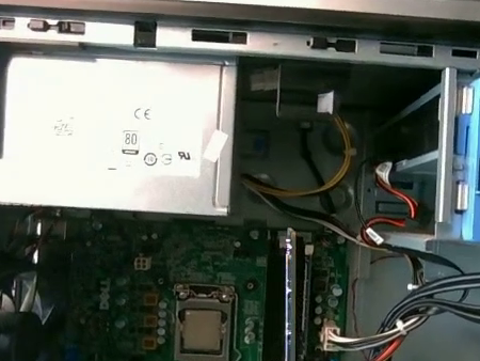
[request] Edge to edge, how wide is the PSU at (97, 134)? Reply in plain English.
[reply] Just about 7.5 cm.
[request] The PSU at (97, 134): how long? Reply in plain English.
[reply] close to 11.5 cm
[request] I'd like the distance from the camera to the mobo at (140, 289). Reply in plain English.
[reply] That's 35.3 cm.
